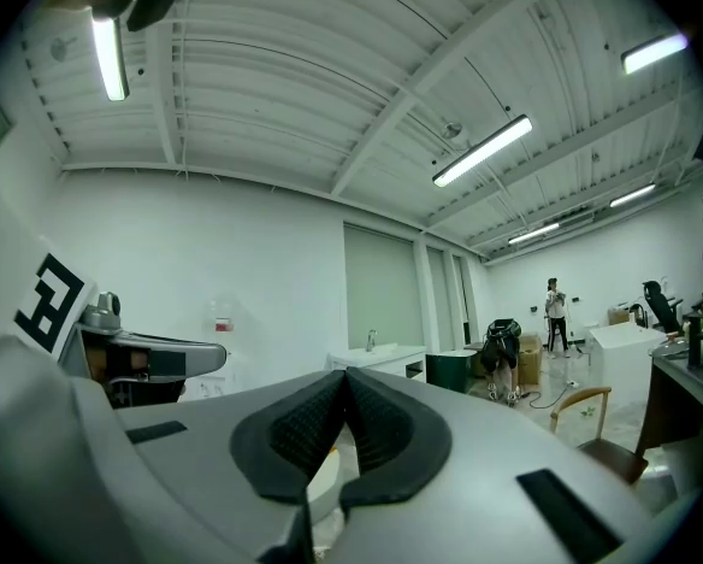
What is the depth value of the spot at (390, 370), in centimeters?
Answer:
The camera is 163.1 centimeters from the spot at (390, 370).
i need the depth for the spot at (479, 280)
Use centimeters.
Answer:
Close to 397.1 centimeters.
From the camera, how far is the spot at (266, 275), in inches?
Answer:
Roughly 67.4 inches from the viewpoint.
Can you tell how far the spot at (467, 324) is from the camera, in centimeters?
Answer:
I'd estimate 365.8 centimeters.
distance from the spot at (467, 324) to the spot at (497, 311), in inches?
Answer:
roughly 48.7 inches
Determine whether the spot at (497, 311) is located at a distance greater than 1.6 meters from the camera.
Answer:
yes
